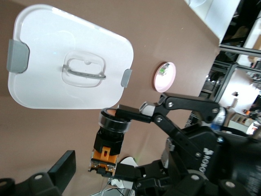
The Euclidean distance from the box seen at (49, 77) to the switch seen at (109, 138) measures 0.284 metres.
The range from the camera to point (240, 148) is 0.166 metres.
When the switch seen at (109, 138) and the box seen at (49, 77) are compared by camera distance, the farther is the box.
